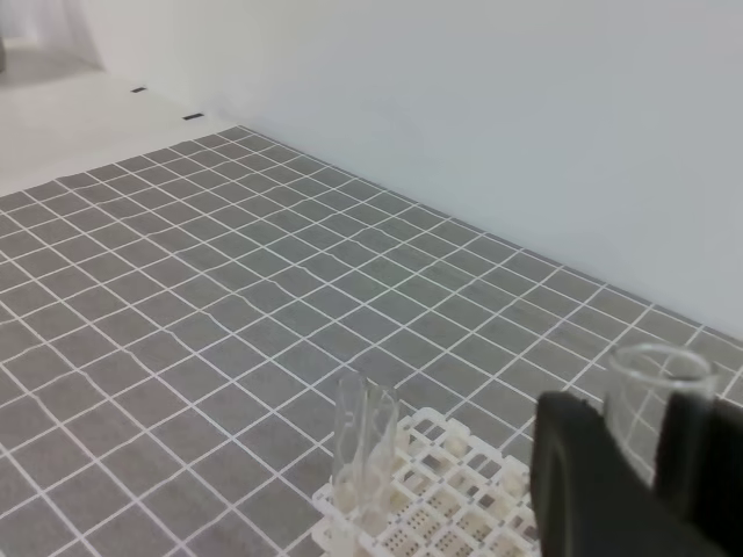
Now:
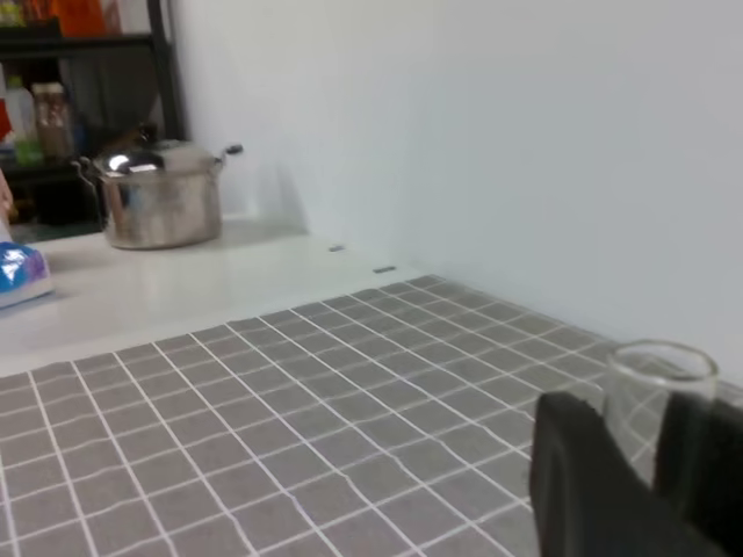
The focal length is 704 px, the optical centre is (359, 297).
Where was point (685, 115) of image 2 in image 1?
[448, 20]
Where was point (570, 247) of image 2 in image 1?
[360, 114]
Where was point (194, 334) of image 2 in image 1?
[26, 190]
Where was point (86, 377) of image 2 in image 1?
out of view
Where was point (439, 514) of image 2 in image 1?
[280, 335]
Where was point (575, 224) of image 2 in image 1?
[364, 95]
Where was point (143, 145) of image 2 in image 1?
out of view
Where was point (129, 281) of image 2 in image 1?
out of view
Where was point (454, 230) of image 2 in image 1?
[259, 86]
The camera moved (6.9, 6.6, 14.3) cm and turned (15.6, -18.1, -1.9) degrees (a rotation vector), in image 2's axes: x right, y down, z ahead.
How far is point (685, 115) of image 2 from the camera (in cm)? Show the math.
In image 1: (448, 20)
Lens distortion: small
With the camera's turn undone = (448, 20) rotated by (-15.6, 18.1, 1.9) degrees = (685, 217)
Parallax in y = 217 − 115 = 102 px
Pixels from centre = 217 − 297 = -80 px
Depth = (focal length × move down − pixels from centre × move ahead) / parallax = (704 × 6.6 − (-80) × 14.3) / 102 = (4646.4 − (-1144)) / 102 = 5790.4 / 102 = 56.8 cm
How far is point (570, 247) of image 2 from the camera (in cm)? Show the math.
In image 1: (360, 114)
Lens distortion: small
With the camera's turn undone = (360, 114) rotated by (-15.6, 18.1, 1.9) degrees = (591, 311)
Parallax in y = 311 − 247 = 64 px
Pixels from centre = 311 − 297 = 14 px
Depth = (focal length × move down − pixels from centre × move ahead) / parallax = (704 × 6.6 − 14 × 14.3) / 64 = (4646.4 − 200.2) / 64 = 4446.2 / 64 = 69.5 cm
